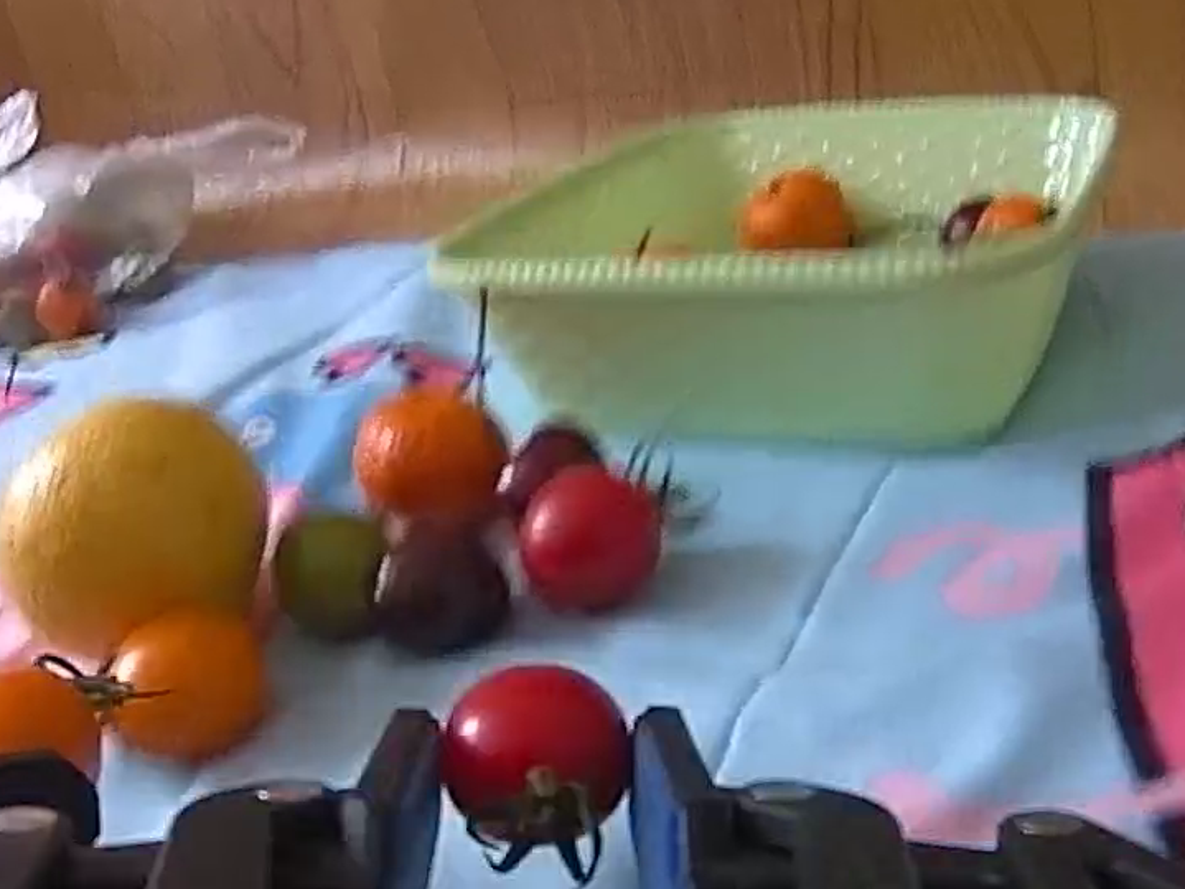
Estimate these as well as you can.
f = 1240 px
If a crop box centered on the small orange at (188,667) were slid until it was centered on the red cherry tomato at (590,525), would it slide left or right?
right

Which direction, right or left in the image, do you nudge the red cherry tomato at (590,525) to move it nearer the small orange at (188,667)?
left

